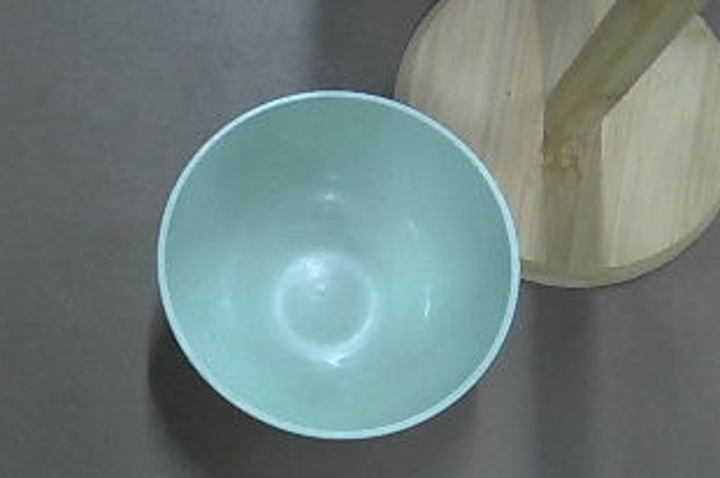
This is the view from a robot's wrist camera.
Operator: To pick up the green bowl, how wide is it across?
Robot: Close to 5.3 inches.
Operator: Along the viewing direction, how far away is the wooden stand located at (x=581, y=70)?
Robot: Close to 16.3 inches.
